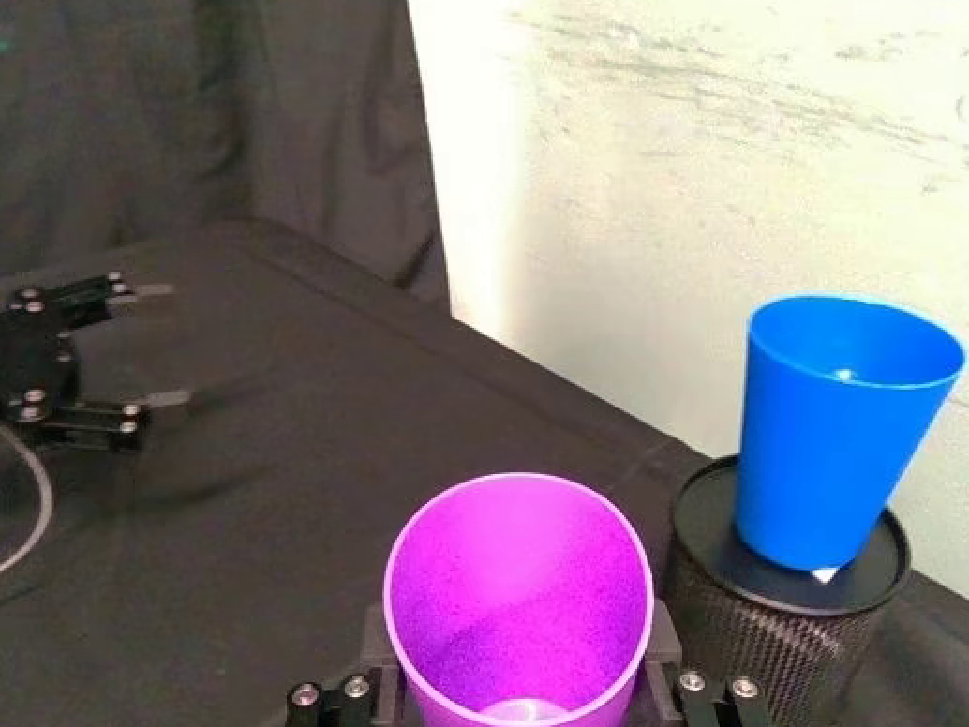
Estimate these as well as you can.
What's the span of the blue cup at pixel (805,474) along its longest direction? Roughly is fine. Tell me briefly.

I'd say 10 cm.

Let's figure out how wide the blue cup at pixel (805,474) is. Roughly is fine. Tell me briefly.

It measures about 5 cm.

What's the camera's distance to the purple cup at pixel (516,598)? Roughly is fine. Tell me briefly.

It's roughly 18 cm from the lens.

